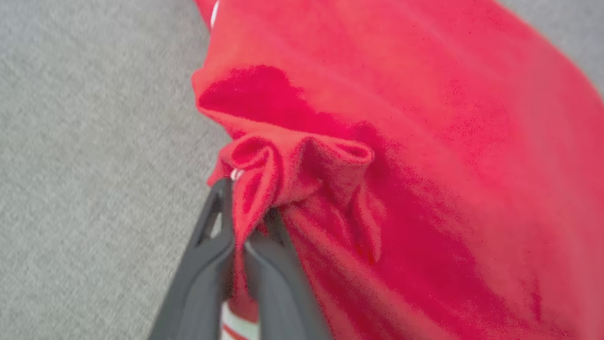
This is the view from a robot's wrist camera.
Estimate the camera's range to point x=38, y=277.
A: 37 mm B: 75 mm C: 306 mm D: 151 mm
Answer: D
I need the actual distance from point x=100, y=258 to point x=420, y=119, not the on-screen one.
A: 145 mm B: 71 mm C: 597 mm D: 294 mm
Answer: A
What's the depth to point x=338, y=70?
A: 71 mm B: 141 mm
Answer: B
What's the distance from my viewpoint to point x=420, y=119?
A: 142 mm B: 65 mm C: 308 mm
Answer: A
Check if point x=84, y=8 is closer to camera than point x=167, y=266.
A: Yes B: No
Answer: B
